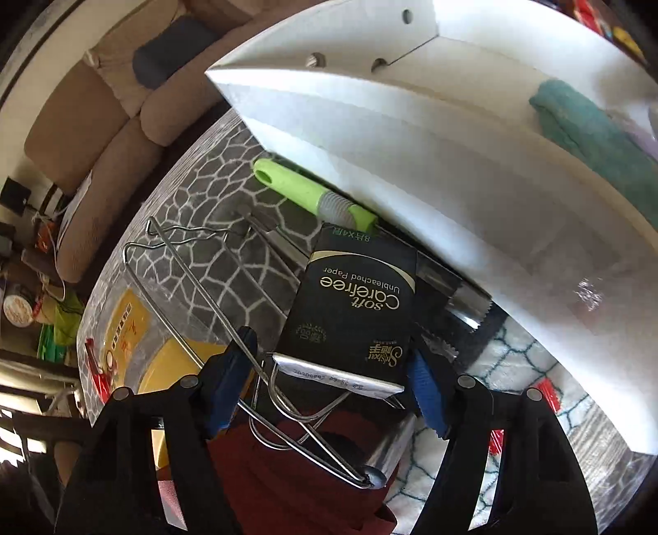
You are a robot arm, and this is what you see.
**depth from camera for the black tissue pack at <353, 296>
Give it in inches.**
approximately 4.3 inches

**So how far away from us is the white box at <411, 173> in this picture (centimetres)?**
approximately 7.6 centimetres

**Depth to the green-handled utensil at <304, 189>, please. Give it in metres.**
approximately 0.163 metres

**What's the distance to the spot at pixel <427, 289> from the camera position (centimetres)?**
approximately 13.1 centimetres

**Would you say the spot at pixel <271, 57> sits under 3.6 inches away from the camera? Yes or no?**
no

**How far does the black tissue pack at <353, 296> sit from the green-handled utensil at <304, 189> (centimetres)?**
approximately 8.8 centimetres

